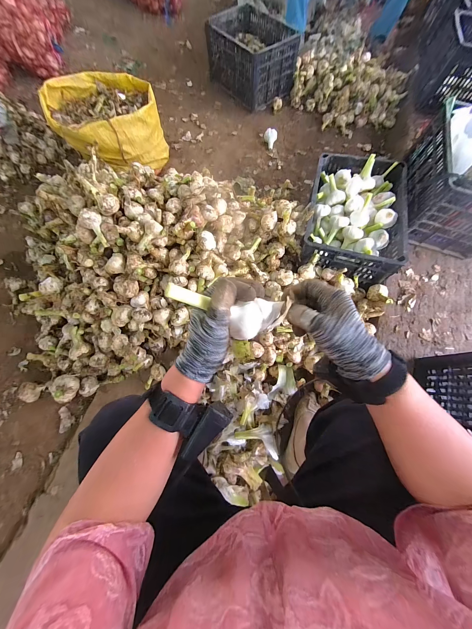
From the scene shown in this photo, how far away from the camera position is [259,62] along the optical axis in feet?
3.373

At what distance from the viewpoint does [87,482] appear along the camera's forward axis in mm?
229

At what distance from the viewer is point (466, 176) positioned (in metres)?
0.619

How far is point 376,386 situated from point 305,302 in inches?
4.82

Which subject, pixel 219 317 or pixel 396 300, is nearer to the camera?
pixel 219 317

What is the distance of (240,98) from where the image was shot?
1179mm

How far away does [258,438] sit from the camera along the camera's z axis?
2.090 ft

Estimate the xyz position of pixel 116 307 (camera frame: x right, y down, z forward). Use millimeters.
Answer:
(-346, -20, 619)

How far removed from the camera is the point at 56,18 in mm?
1305

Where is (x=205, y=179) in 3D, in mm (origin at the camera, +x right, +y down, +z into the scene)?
(-87, -383, 605)

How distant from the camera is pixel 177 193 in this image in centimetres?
63.4

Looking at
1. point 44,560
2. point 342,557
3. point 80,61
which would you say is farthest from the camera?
point 80,61

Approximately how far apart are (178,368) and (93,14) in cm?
253.4

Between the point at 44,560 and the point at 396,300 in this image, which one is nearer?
the point at 44,560

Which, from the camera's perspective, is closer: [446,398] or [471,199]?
[446,398]

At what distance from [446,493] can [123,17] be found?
265.1cm

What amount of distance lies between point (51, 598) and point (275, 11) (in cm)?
205.2

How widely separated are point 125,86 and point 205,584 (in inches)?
57.54

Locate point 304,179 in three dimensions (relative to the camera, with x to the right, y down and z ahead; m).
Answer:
(0.335, -0.658, 1.040)

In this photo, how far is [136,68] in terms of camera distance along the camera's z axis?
128.8 centimetres

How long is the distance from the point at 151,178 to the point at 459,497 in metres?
0.957

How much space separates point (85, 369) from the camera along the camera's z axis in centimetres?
66.9

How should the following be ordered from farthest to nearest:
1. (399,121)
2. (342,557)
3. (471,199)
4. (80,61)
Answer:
(80,61)
(399,121)
(471,199)
(342,557)
